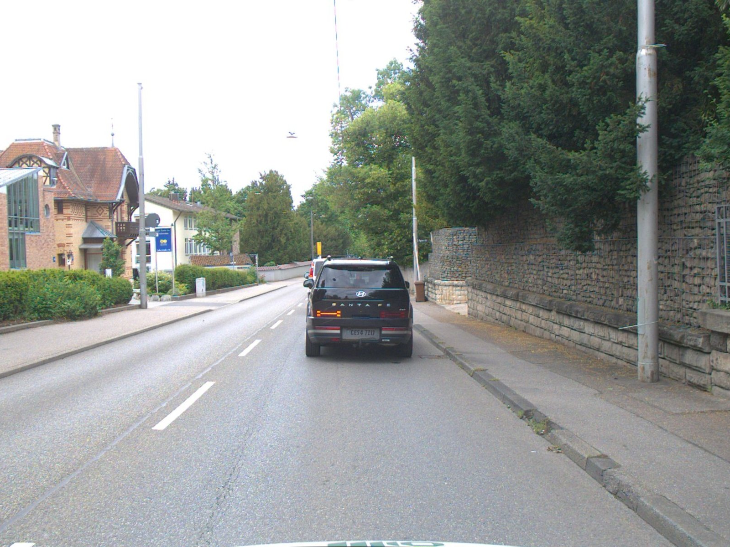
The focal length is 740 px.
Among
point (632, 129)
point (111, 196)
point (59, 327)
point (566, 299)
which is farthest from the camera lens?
point (111, 196)

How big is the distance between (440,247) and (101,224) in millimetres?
33241

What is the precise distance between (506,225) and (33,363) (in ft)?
39.1

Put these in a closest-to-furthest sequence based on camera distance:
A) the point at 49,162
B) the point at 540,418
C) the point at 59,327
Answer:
the point at 540,418 < the point at 59,327 < the point at 49,162

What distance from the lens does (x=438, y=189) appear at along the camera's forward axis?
61.1ft

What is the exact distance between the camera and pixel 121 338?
17.7m

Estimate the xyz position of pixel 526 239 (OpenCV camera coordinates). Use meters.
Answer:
(3.78, -0.76, 17.31)

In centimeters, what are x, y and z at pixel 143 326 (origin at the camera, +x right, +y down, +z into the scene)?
(-634, 145, 2087)

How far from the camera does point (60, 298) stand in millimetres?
22206

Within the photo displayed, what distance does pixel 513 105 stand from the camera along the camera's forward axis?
12.3 meters

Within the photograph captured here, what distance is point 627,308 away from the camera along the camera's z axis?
10.8 m

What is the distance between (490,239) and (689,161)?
39.4 ft

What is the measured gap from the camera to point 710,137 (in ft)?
26.0

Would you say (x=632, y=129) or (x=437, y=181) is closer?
(x=632, y=129)

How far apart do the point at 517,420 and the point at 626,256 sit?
4288mm

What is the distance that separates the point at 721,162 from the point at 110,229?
53491mm

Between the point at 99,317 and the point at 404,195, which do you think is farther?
the point at 404,195

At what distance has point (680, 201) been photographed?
31.6 feet

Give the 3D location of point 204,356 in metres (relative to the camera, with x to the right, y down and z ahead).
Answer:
(-2.86, 1.40, 13.06)

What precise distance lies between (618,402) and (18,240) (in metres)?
43.3

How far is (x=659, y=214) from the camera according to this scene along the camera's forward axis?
8859 mm

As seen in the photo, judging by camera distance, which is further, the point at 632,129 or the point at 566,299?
the point at 566,299

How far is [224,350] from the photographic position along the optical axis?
13.8 m
